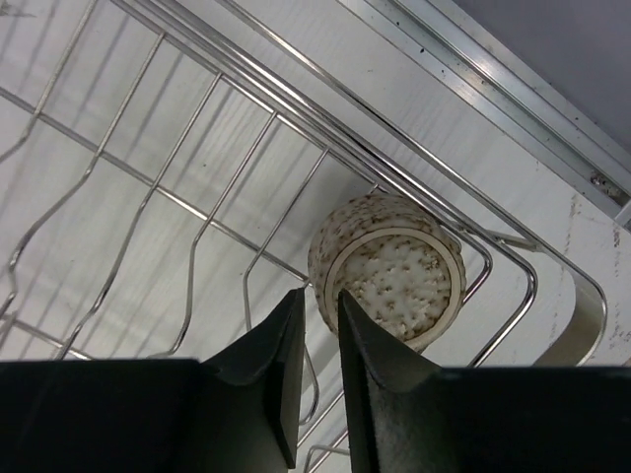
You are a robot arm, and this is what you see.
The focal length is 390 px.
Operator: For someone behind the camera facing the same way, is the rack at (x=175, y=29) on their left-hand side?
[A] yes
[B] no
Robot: [A] yes
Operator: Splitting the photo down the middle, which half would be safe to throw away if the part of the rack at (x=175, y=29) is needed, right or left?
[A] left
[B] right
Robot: [B] right
